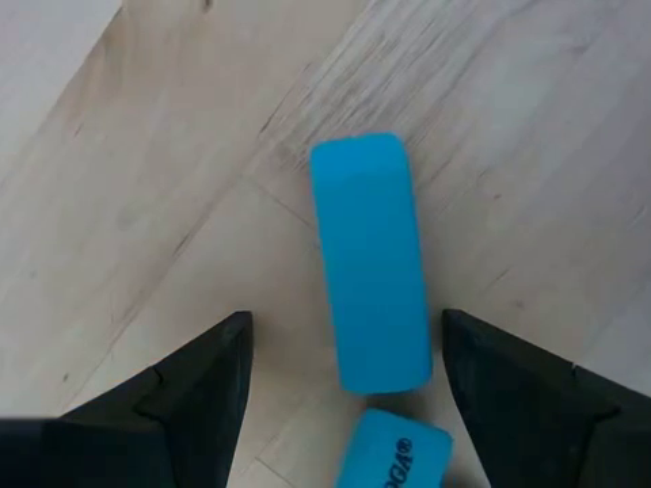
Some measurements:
the light-blue eraser at (360, 168)_width: 0.019 metres
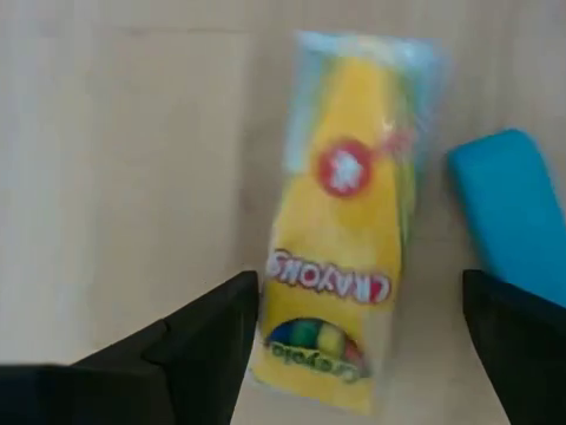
the Crayola packet_width: 0.032 metres
